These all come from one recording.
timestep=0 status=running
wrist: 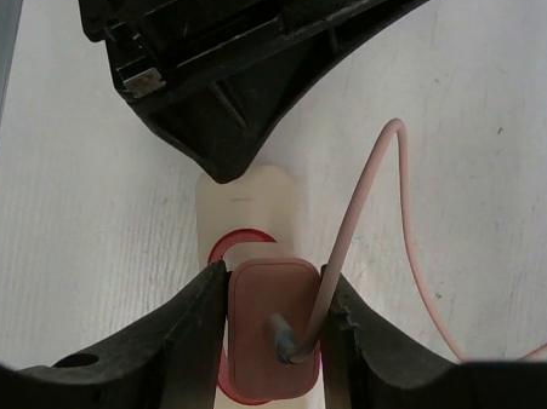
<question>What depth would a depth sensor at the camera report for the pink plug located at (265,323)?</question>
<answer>5 in.</answer>
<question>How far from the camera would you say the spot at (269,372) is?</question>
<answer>5 in.</answer>
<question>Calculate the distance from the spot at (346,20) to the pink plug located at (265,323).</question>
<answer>3 in.</answer>
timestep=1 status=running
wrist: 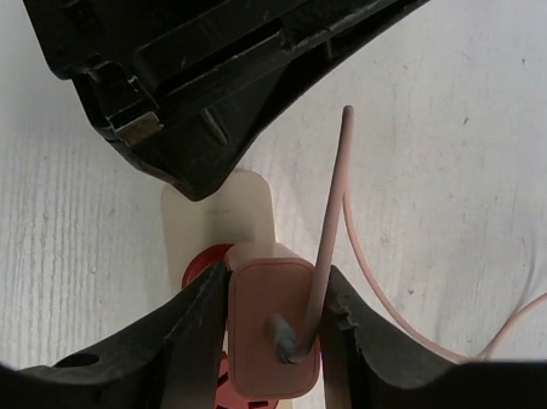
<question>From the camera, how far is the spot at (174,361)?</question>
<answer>3 in.</answer>
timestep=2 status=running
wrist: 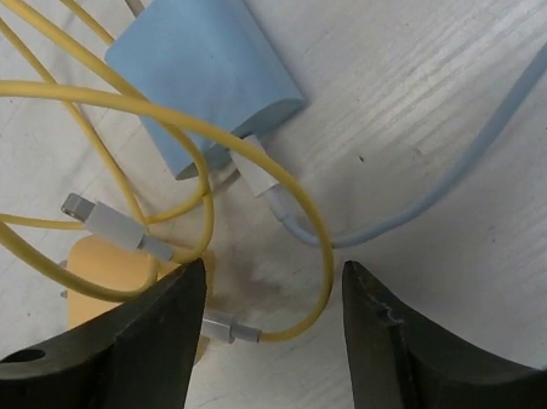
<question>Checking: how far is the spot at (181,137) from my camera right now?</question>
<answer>5 in.</answer>
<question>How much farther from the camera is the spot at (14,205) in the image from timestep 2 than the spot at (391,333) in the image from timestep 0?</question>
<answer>5 in.</answer>
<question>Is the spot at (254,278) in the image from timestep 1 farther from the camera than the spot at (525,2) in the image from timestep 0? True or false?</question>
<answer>False.</answer>
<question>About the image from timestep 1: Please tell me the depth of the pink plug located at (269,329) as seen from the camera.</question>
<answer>5 in.</answer>
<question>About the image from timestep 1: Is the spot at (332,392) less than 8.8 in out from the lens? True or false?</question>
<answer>True.</answer>
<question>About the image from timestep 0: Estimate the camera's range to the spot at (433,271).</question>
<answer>10 in.</answer>
